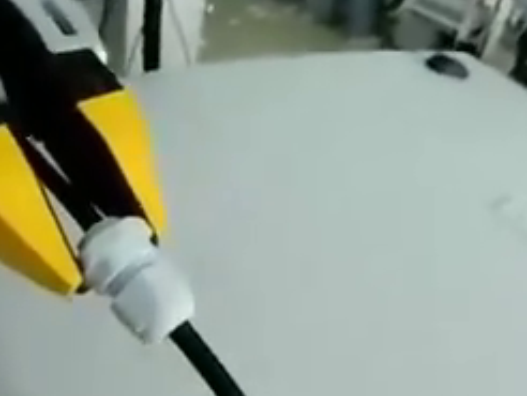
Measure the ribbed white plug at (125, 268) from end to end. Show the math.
Physical span ≈ 3.2 cm
Edge pixels: (92, 225), (173, 331)
Span in pixels = √((173 − 92)² + (331 − 225)²) = 133 px
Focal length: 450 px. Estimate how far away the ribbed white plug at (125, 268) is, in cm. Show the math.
Depth = focal length × physical span ÷ span in pixels = 450 × 3.2 ÷ 133 = 10.8 cm
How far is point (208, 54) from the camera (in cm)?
263.9
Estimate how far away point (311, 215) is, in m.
0.428
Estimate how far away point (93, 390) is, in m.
0.265
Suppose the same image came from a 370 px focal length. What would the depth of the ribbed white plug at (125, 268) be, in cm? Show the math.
Depth = focal length × physical span ÷ span in pixels = 370 × 3.2 ÷ 133 = 8.9 cm
